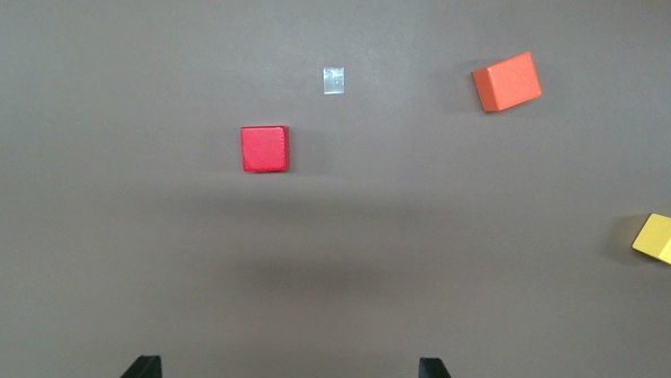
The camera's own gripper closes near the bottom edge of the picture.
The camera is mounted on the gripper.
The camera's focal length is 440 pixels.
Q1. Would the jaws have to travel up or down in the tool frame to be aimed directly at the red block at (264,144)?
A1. up

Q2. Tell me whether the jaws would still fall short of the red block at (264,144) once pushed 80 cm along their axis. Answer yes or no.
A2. no

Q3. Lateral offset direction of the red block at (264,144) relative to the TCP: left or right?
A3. left

